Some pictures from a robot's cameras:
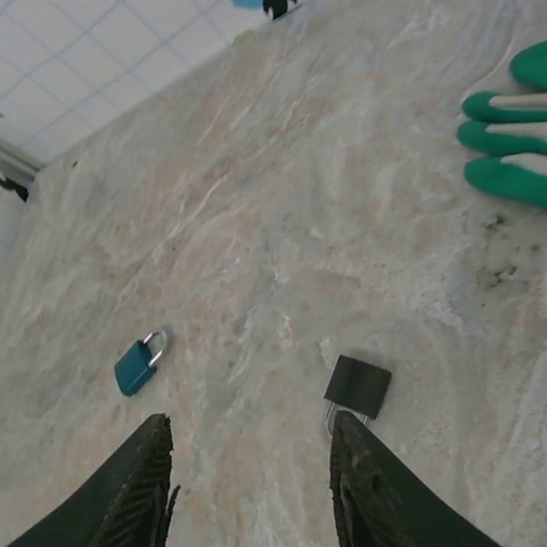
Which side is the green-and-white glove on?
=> right
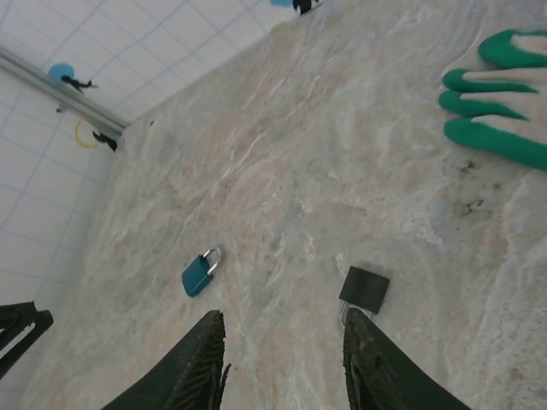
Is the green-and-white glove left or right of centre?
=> right
